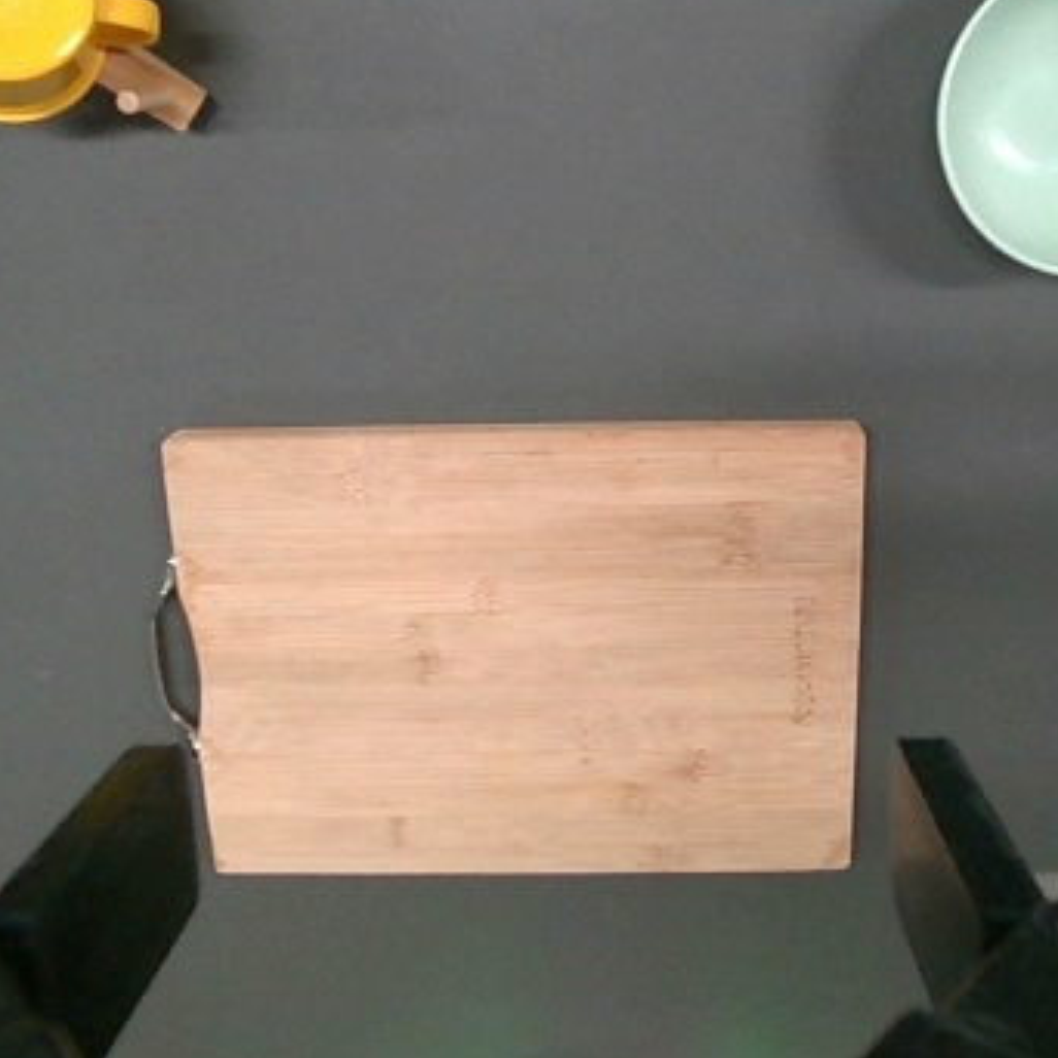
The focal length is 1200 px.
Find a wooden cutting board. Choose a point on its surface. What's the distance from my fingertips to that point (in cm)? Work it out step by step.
Where the fingertips would meet: at (546, 819), depth ≈ 16.4 cm
Wooden cutting board: at (499, 648), depth ≈ 58.6 cm
Ahead = object depth − fingertip depth = 58.6 − 16.4 = 42.2 cm
Right of the fingertips ≈ -4.9 cm
Down from the fingertips ≈ 7.6 cm
Distance = √(ahead² + right² + down²) = √(42.2² + (-4.9)² + 7.6²) = 43.2 cm
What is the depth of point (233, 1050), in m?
0.660
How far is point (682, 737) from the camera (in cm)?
59.6
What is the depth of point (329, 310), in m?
0.559
